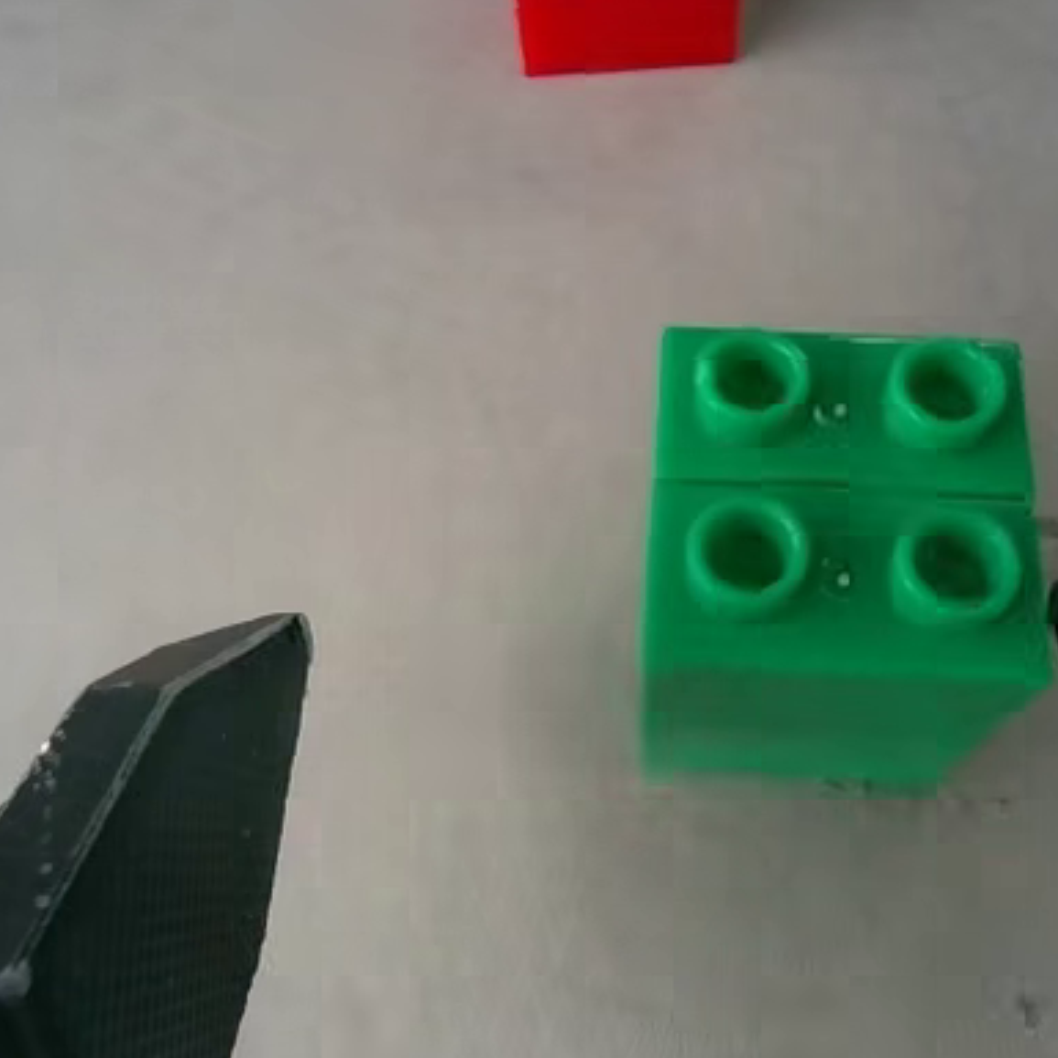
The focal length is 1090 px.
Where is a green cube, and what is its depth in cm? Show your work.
Location: (836, 550)
Edge pixels: (647, 552), (1042, 571)
Apparent size = √((1042 − 647)² + (571 − 552)²) = 395 px
Actual size ≈ 3.1 cm
Depth = focal length × actual size / apparent size = 1090 × 3.1 / 395 = 8.6 cm
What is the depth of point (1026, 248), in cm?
13.4
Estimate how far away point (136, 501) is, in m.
0.125
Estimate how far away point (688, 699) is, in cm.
9.2
